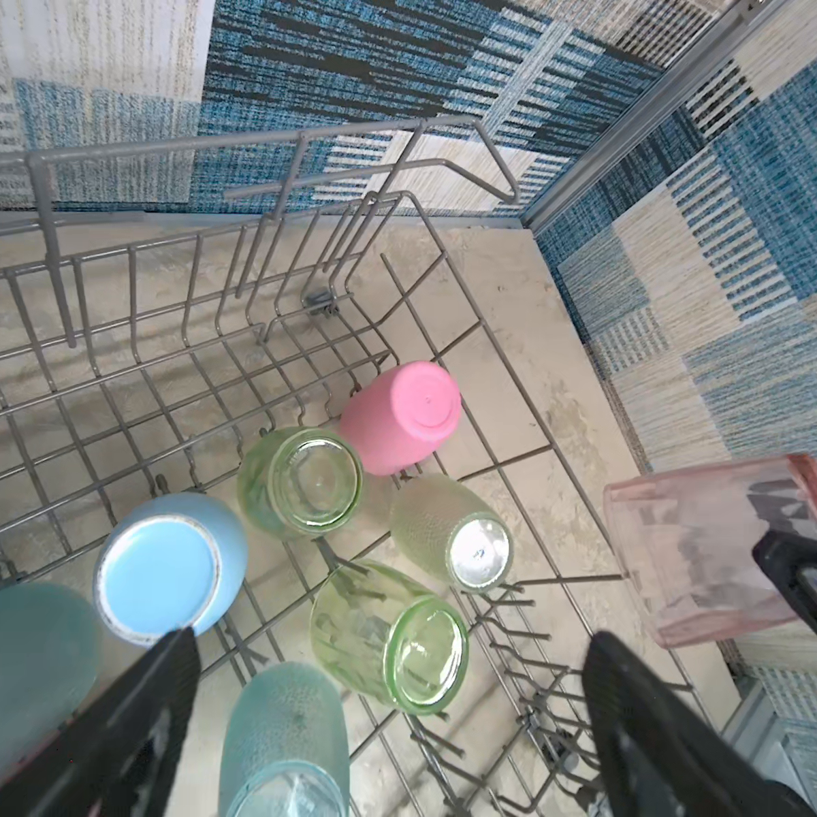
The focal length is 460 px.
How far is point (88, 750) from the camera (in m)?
0.06
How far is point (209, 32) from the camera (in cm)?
34.8
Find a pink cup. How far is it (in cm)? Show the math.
Location: (404, 412)
Edges: (377, 377), (429, 454)
Span in the image = √((429 - 377)² + (454 - 377)²) = 93 px
Real span ≈ 6.8 cm
Depth = focal length · real span / span in the image = 460 · 6.8 / 93 = 33.6 cm
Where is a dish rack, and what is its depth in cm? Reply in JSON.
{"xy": [37, 393], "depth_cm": 35.1}
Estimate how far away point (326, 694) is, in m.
0.29
